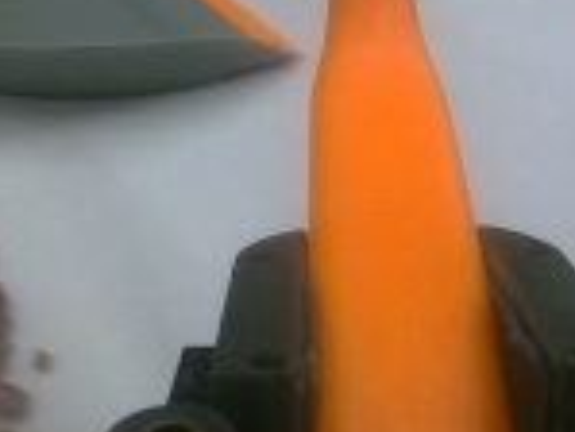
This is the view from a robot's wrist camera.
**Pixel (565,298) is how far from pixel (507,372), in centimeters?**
Close to 1.0 centimeters.

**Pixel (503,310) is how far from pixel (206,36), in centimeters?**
Close to 25.4 centimeters.

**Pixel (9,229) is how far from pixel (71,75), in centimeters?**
Close to 6.3 centimeters.

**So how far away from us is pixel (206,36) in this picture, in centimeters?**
It's 32.3 centimeters away.

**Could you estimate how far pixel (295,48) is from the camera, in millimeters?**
It's about 332 millimeters away.

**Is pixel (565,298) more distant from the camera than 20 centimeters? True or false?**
false

